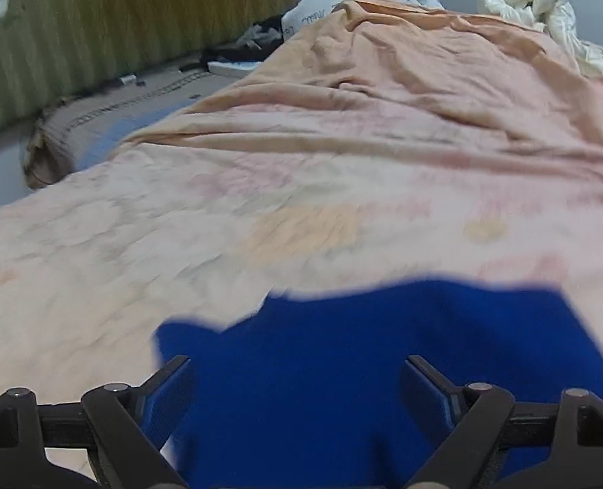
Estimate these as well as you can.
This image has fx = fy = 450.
Input: Based on this photo, what's the distance between the pink floral bedspread at pixel 244,230 and the spot at 349,436? Answer in a sentence.
Output: Taking depth into account, the pink floral bedspread at pixel 244,230 and the spot at 349,436 are 22.2 centimeters apart.
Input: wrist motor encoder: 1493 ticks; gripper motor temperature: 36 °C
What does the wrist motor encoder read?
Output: 1493 ticks
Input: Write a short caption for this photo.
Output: A robot gripper hovers over a piece of blue fabric lying on a pale floral sheet.
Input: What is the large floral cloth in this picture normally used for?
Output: covering a bed
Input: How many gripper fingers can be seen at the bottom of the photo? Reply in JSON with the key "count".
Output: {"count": 2}
